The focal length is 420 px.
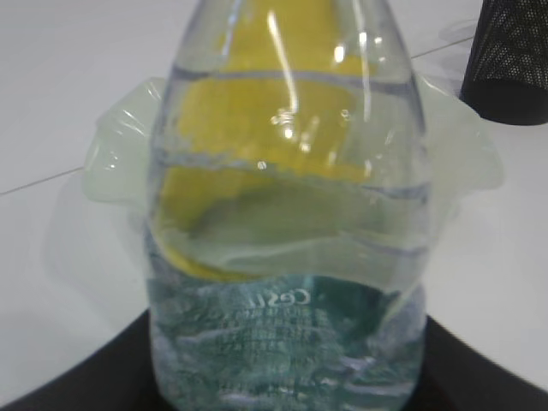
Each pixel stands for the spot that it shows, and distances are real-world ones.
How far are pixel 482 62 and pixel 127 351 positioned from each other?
361 millimetres

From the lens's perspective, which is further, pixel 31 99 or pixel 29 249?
pixel 31 99

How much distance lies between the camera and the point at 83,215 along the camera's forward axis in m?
0.26

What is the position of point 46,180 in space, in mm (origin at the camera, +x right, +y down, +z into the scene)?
(-158, -8, 295)

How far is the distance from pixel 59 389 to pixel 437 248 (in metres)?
0.21

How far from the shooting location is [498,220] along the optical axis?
0.826ft

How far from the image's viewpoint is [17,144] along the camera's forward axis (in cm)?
33.1

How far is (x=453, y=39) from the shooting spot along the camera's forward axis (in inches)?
20.55

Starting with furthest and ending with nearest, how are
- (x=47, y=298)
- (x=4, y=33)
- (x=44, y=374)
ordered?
(x=4, y=33), (x=47, y=298), (x=44, y=374)

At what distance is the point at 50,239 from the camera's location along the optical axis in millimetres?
244

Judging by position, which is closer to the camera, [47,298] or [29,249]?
[47,298]

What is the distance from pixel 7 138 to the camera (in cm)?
33.9

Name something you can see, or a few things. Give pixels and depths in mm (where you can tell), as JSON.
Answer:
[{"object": "yellow banana", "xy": [258, 112]}, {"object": "bottle", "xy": [287, 258]}, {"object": "pen holder", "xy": [509, 60], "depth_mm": 331}]

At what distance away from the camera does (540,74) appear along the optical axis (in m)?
0.33

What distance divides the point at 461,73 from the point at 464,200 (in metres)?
0.23

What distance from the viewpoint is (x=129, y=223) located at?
25.5 centimetres

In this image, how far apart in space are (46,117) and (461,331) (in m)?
0.35

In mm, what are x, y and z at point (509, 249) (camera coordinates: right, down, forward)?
(128, 32, 232)
